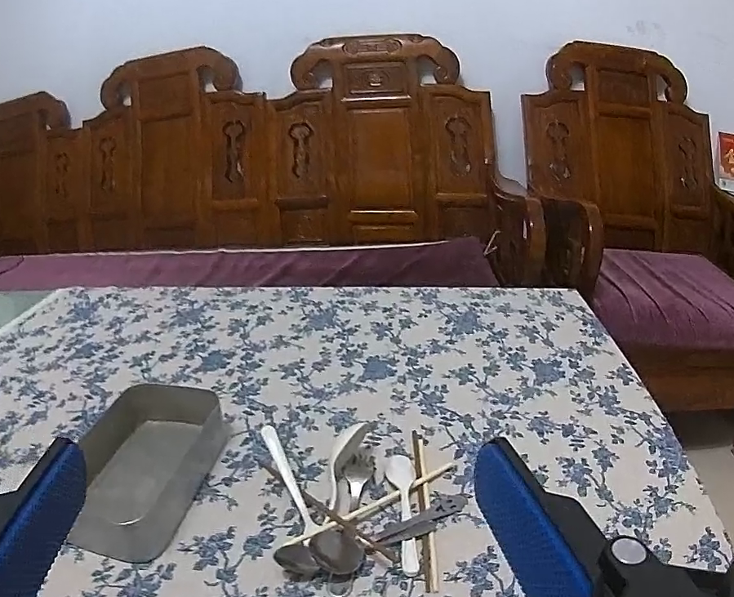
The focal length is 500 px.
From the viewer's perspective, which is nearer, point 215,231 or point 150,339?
point 150,339

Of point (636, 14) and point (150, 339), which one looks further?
point (636, 14)

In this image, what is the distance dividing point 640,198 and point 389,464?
1393 mm

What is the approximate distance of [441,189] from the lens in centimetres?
150.4

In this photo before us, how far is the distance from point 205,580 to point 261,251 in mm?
1216

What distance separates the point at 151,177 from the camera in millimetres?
1575

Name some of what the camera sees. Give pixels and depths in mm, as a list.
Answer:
- carved wooden sofa [242, 167]: 1546 mm
- empty metal tin [146, 466]: 478 mm

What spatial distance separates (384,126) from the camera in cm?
149.3

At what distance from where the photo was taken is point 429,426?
556mm

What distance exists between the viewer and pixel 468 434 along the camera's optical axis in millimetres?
538

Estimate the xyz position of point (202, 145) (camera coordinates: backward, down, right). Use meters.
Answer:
(-1.546, -0.511, -0.532)

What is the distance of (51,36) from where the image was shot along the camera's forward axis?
1.472 meters

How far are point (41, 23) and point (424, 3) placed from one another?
1.451 meters

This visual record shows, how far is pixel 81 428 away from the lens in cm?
53.3

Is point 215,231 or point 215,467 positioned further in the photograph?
point 215,231

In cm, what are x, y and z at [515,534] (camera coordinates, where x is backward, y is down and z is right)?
(-10.0, 5.1, 3.5)

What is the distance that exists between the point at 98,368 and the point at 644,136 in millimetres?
1639

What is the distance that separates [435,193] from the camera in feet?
4.942
